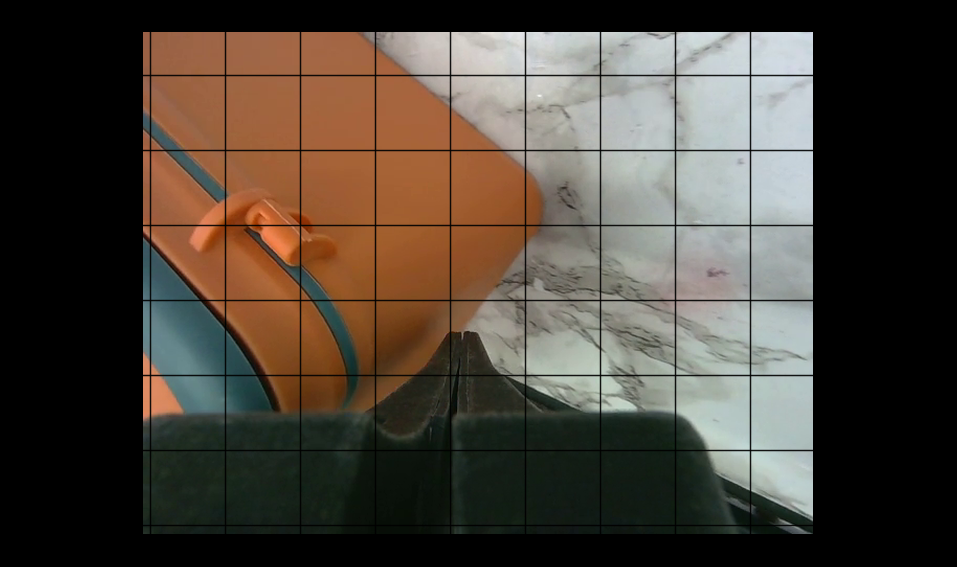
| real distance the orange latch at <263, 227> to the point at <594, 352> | 16.9 cm |
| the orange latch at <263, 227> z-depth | 10.1 cm |
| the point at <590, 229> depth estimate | 18.8 cm |
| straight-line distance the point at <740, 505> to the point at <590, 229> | 16.1 cm |
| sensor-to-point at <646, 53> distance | 14.7 cm |
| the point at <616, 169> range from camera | 17.0 cm |
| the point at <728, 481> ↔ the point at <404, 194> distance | 21.1 cm |
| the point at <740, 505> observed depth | 20.6 cm |
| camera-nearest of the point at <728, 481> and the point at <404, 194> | the point at <404, 194> |
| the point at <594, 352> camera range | 21.6 cm |
